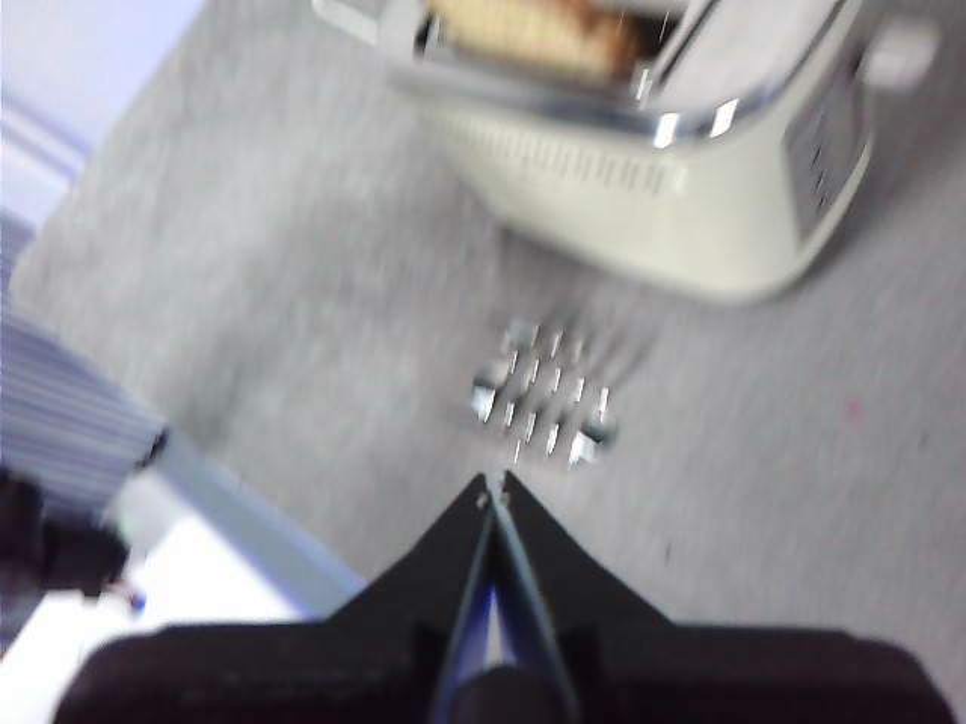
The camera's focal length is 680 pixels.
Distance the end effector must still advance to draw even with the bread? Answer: Still 0.254 meters.
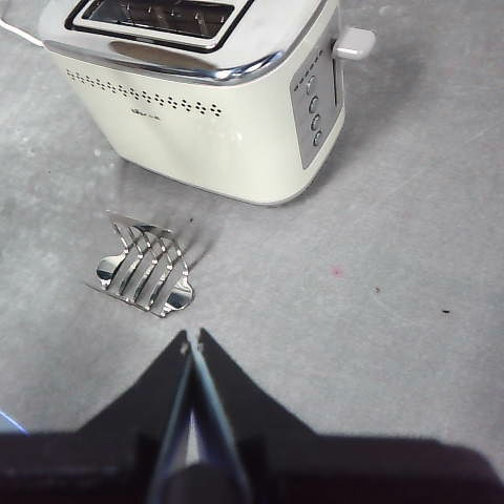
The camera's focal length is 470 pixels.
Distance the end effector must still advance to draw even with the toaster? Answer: Still 0.255 meters.
